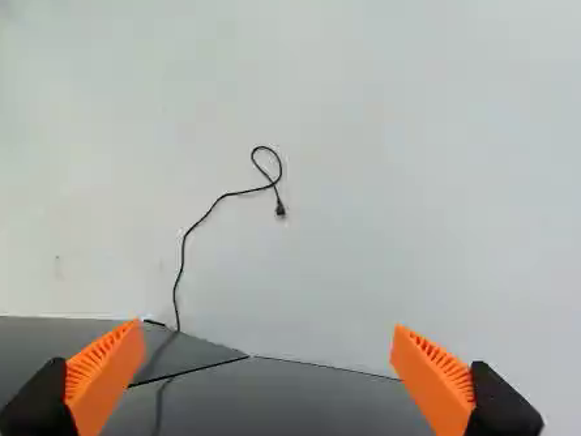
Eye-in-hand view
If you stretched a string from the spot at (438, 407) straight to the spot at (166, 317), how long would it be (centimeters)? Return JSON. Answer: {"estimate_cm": 102.2}
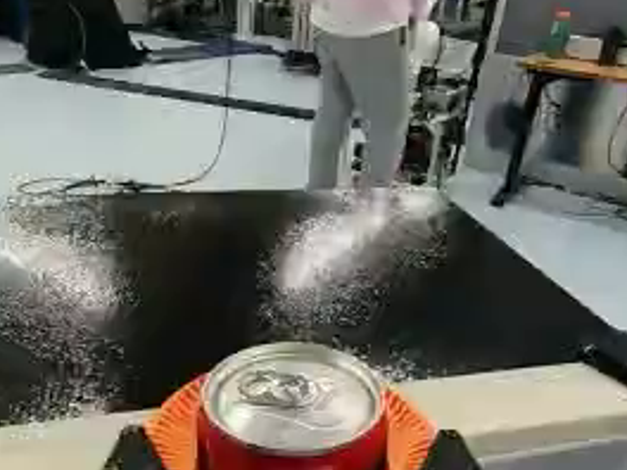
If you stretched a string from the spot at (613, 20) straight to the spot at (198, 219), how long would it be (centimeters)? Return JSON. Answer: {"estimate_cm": 319.4}
